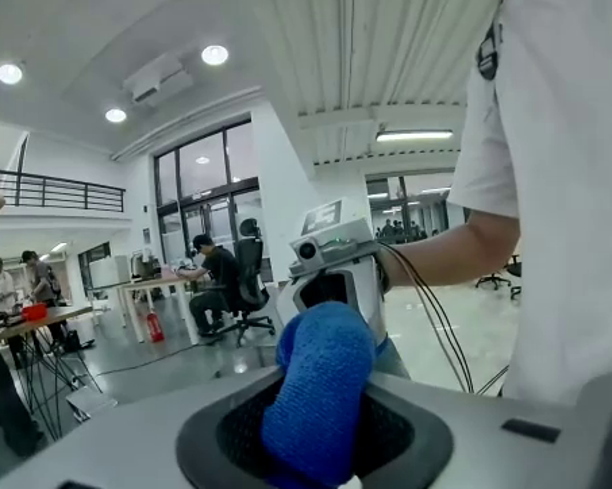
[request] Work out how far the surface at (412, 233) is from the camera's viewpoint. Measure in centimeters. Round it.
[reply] 454 centimeters
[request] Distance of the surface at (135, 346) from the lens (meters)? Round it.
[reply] 1.82 meters
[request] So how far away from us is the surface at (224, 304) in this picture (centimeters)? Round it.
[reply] 199 centimeters
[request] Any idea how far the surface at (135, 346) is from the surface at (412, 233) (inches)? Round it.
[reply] 217 inches
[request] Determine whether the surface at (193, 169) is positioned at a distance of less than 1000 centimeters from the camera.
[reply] Yes
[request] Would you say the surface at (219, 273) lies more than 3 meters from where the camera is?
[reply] No
